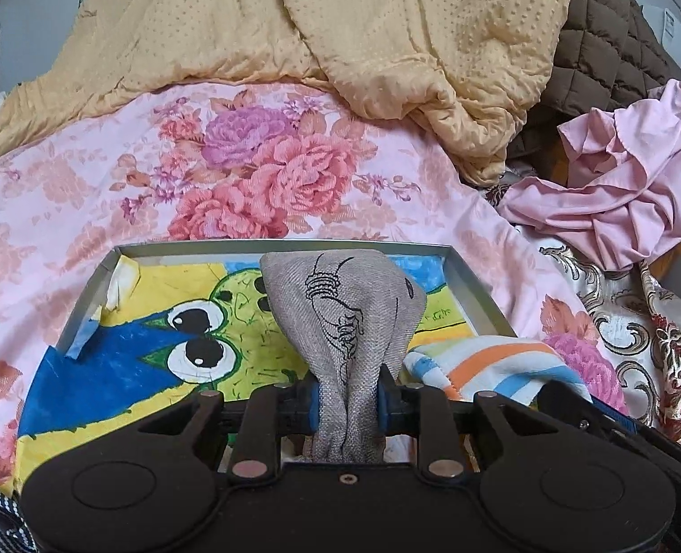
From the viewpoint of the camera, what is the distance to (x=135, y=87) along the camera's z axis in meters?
0.432

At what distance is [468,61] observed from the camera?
1.636 feet

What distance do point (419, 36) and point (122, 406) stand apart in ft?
2.530

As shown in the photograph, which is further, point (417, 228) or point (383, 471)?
point (417, 228)

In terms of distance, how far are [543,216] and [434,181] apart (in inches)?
6.63

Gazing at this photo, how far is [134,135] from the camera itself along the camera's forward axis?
390 millimetres

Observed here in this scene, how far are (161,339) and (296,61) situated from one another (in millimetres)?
478

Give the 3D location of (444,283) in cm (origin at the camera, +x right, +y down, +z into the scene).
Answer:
(10.8, 0.7, 33.8)

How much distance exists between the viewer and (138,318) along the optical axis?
0.836ft

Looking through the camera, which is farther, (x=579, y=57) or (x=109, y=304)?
(x=579, y=57)

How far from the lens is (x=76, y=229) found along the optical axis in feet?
0.941

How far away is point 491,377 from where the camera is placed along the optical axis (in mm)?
148

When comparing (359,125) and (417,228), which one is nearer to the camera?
(417,228)

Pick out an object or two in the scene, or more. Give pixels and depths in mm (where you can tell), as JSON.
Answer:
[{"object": "black line drawing", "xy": [345, 306], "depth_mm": 142}, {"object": "yellow dotted quilt", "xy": [345, 38], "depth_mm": 491}, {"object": "shallow grey metal tray", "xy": [278, 248]}, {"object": "brown quilted blanket", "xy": [614, 42]}, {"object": "crumpled pink cloth", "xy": [614, 185], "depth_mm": 314}, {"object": "pink floral sheet", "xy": [211, 163], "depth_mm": 412}]

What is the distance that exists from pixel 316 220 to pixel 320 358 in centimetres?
29.3

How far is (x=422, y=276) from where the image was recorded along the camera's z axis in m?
0.339

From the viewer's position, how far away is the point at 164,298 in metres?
0.277

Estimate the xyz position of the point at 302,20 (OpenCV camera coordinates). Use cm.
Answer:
(-7.5, -48.6, 49.6)
